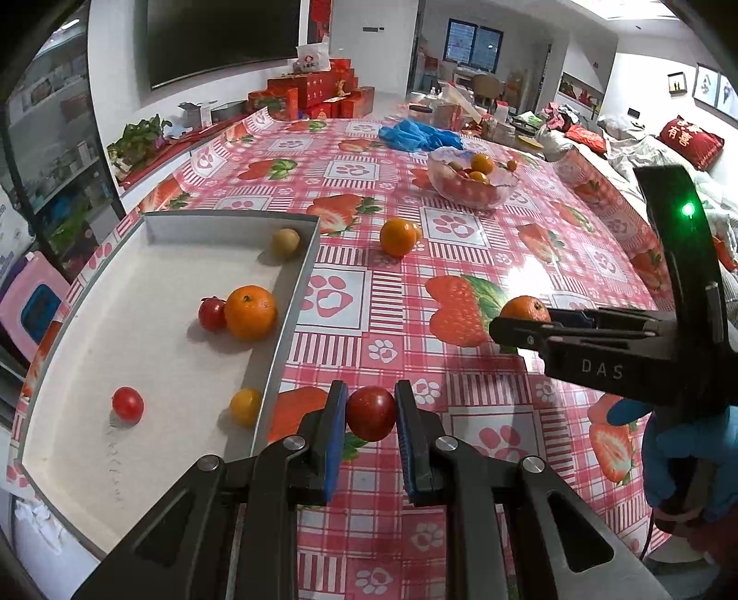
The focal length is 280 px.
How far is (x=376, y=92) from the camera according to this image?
347.6cm

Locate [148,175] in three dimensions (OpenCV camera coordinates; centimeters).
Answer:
(-115.8, -72.9, 99.6)

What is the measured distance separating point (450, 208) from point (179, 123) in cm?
196.5

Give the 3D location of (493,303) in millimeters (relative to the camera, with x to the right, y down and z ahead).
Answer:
(106, -11, 232)

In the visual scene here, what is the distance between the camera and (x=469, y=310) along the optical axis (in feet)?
0.74

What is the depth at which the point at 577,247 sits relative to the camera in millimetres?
317

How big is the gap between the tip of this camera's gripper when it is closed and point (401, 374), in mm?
59

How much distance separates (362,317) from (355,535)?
149 millimetres

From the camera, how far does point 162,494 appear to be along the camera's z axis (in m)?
0.11

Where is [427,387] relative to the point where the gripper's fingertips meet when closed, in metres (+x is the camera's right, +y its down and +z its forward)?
(0.037, 0.012, 0.051)

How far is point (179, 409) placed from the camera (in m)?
0.15

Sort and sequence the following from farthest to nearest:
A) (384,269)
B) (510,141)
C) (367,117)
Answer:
(367,117)
(510,141)
(384,269)

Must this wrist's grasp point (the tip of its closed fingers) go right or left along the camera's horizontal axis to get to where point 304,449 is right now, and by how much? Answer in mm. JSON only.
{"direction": "left", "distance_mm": 19}

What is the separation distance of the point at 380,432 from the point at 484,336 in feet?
0.44

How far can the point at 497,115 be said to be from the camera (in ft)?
2.96

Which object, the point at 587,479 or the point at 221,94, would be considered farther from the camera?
the point at 221,94

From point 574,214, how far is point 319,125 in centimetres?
54.9

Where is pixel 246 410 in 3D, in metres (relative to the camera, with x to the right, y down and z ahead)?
(-0.068, 0.051, 0.139)

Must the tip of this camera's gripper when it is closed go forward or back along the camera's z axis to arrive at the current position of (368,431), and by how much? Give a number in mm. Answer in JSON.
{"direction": "back", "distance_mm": 23}

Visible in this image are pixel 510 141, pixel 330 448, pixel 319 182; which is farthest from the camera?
pixel 510 141

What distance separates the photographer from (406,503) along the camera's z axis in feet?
0.44

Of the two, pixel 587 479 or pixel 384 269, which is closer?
pixel 587 479

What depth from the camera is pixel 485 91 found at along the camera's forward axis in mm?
3421

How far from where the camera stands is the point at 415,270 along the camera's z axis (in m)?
0.25

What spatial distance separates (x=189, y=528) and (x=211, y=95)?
241.0 centimetres

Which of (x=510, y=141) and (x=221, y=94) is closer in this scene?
(x=510, y=141)

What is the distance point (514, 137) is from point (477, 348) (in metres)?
1.01
